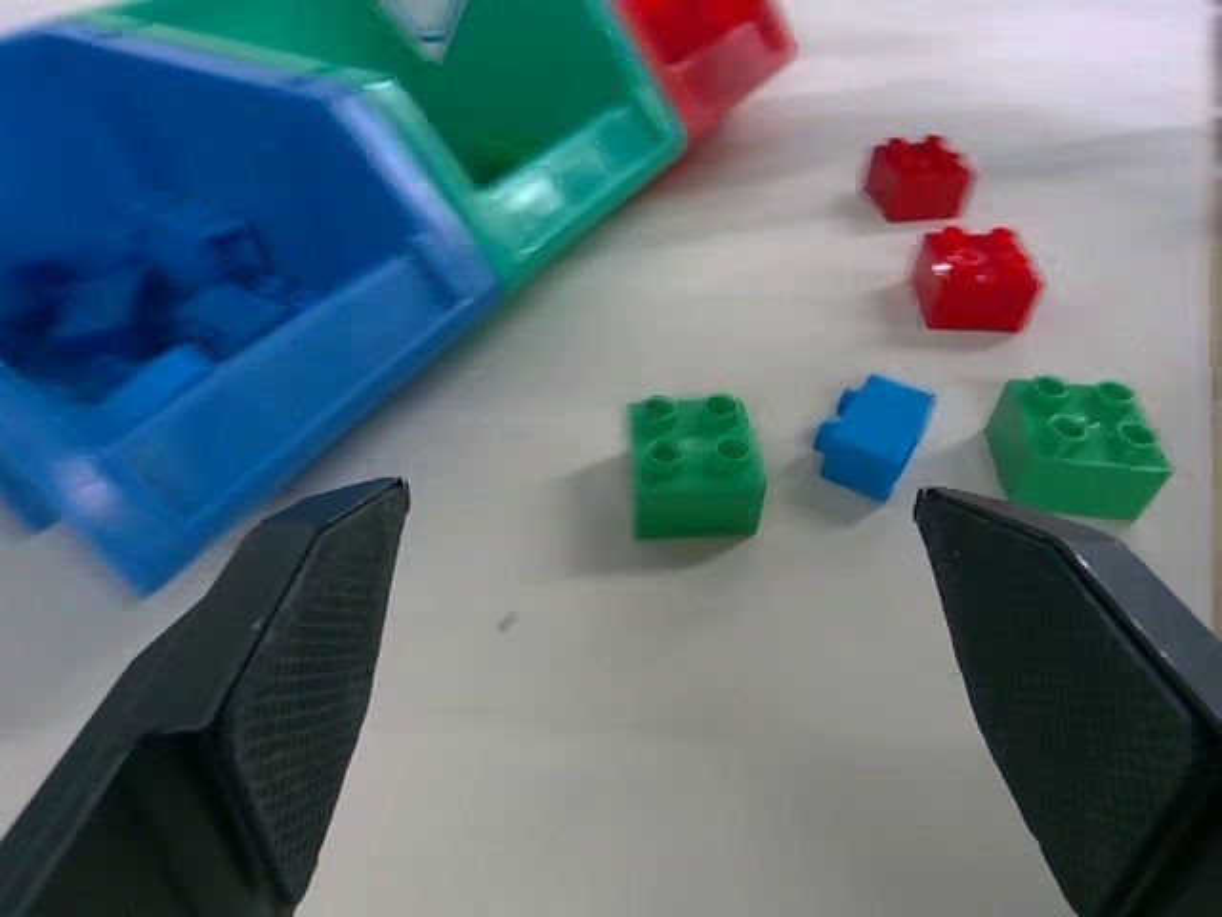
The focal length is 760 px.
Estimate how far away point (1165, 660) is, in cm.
6.1
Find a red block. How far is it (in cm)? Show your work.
Position in the image: (974, 281)
Opposite edges: (911, 279), (1041, 279)
Apparent span = 1041 − 911 = 130 px
True span ≈ 4.0 cm
Depth = focal length × true span ÷ apparent span = 760 × 4.0 ÷ 130 = 23.4 cm
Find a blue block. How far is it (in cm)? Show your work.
Position in the image: (867, 444)
Opposite edges: (836, 415), (911, 453)
Apparent span = √((911 − 836)² + (453 − 415)²) = 84 px
True span ≈ 2.1 cm
Depth = focal length × true span ÷ apparent span = 760 × 2.1 ÷ 84 = 19.0 cm
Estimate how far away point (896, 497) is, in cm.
19.8
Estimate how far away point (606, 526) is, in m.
0.19
